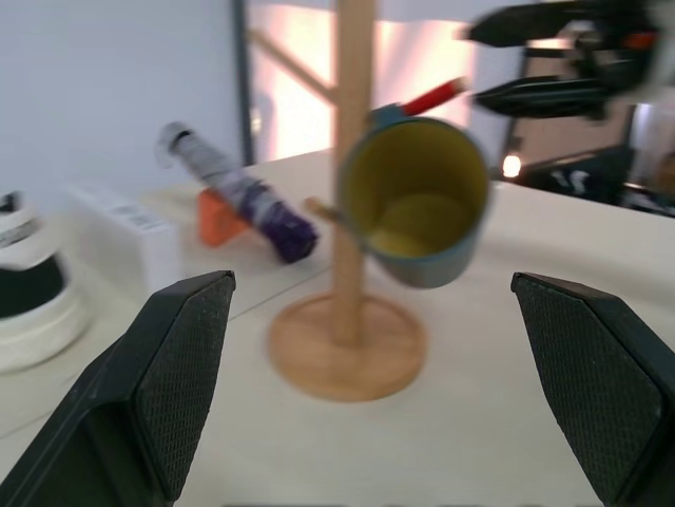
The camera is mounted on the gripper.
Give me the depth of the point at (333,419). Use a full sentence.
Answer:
The point at (333,419) has a depth from the camera of 27.5 cm.
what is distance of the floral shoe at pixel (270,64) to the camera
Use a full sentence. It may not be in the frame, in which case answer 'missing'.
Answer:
missing
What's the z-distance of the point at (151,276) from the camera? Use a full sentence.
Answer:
The point at (151,276) sits 37.7 cm from the camera.
